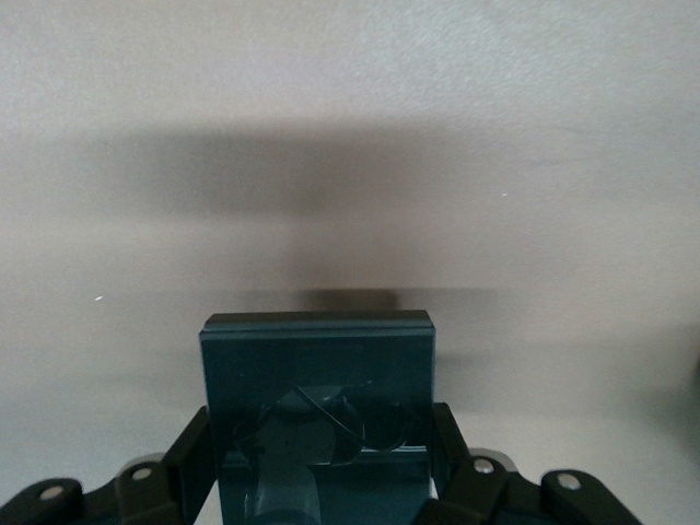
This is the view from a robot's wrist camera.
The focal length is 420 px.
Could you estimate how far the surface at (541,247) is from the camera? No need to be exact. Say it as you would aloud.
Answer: fifteen centimetres
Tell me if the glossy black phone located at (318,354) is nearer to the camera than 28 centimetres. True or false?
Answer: true
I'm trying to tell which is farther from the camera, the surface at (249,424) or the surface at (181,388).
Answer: the surface at (181,388)
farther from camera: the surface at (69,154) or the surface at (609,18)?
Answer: the surface at (69,154)
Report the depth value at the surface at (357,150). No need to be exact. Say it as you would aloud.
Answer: fourteen centimetres
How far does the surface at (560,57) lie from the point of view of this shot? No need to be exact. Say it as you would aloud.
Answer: thirteen centimetres
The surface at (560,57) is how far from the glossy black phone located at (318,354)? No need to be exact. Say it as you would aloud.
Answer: twelve centimetres
